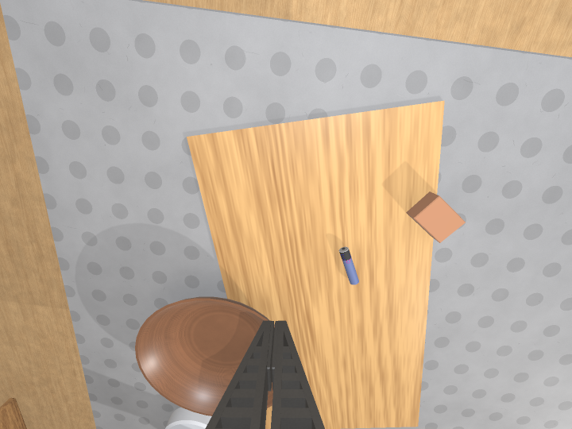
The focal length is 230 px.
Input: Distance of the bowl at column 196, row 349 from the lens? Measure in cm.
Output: 31 cm
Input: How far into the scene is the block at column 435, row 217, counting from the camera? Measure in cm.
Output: 22 cm
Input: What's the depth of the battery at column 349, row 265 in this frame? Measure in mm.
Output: 252 mm
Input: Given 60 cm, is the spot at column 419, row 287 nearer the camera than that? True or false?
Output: true
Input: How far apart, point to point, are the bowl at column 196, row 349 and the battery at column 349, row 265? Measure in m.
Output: 0.23 m
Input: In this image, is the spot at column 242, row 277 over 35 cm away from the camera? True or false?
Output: false
